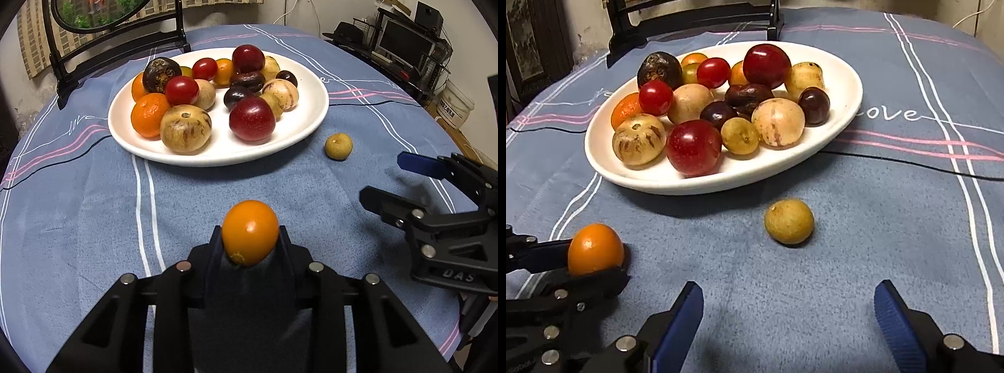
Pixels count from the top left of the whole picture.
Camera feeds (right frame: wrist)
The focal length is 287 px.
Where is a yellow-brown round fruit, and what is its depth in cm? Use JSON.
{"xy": [789, 221], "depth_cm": 15.2}
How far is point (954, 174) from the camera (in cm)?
18.7
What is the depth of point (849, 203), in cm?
17.7
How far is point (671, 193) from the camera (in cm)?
16.4
